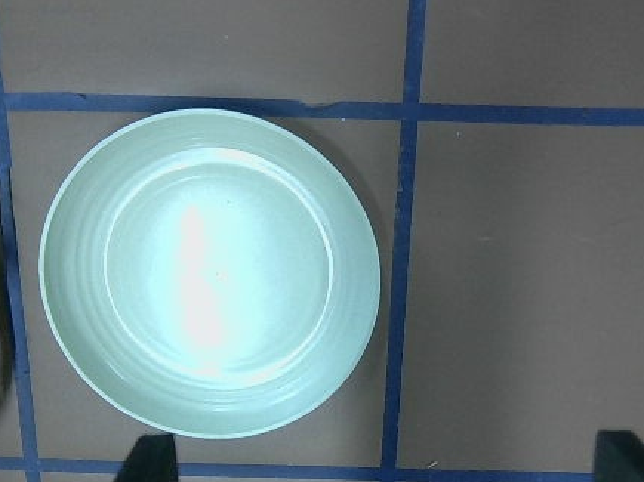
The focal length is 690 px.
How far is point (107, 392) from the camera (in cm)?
41.8
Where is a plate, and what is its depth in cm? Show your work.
Pixel: (209, 256)
Endpoints: (40, 273), (379, 273)
Size in pixels = 379 - 40 = 339 px
Physical size ≈ 19.6 cm
Distance = focal length * physical size / size in pixels = 690 * 19.6 / 339 = 39.9 cm
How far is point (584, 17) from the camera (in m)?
0.39
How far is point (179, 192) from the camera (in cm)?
40.5
